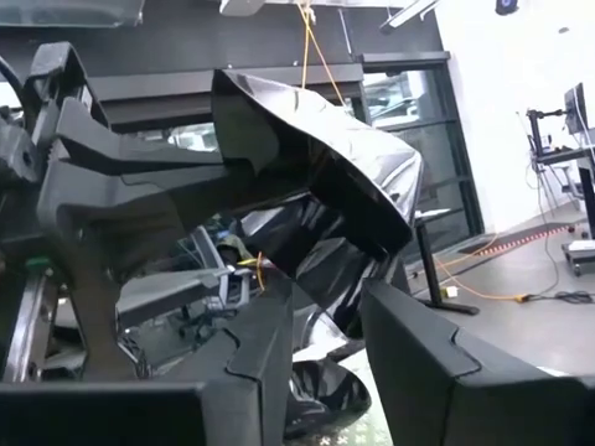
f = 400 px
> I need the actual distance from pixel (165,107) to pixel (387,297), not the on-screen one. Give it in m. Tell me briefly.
approx 3.78m
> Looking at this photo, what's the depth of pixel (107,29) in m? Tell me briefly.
Looks like 3.32m.
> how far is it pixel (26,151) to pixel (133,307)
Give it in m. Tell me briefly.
Best guess: 0.96m.
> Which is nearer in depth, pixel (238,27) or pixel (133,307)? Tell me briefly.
Pixel (133,307) is nearer the lens.
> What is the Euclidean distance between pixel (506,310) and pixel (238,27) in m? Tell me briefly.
It comes to 3.42m.
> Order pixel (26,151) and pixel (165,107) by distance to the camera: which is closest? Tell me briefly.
Pretty sure it's pixel (26,151).
